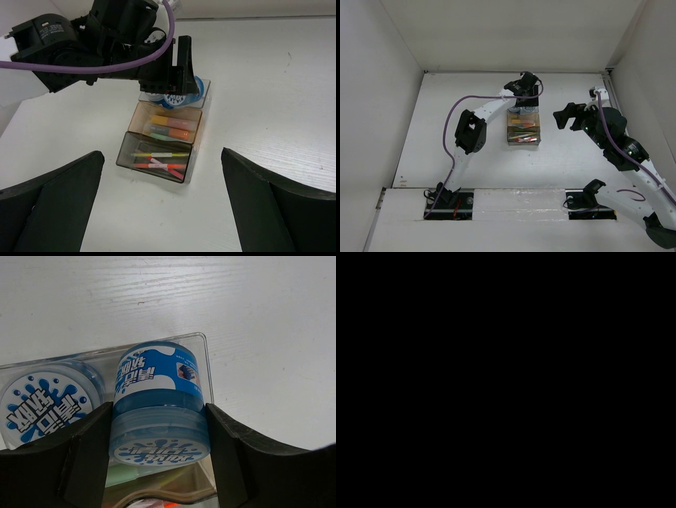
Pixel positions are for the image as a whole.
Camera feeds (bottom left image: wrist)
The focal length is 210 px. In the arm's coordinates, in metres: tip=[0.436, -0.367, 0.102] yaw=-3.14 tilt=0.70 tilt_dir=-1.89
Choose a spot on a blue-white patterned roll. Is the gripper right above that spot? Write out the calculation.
Blue-white patterned roll: pixel (157, 408)
Going straight down, the gripper lands at: (161, 407)
Error right in the image ≈ -0.009 m
Error up in the image ≈ 0.012 m
Image right, in the arm's axes = (cos(yaw), sin(yaw)) = (cos(-3.14), sin(-3.14)) = (-1.000, -0.002)
Image up, in the arm's axes = (-sin(yaw), cos(yaw)) = (0.002, -1.000)
Move = error right · image right + error up · image up = -0.009 · (-1.000, -0.002) + 0.012 · (0.002, -1.000) = (0.009, -0.012) m
New position = tip + move = (0.436, -0.367) + (0.009, -0.012) = (0.445, -0.379) m
Distance to move = √(0.009² + (-0.012)²) = 0.015 m
Lined up (within 0.02 m)? 0.015 < 0.02, so yes
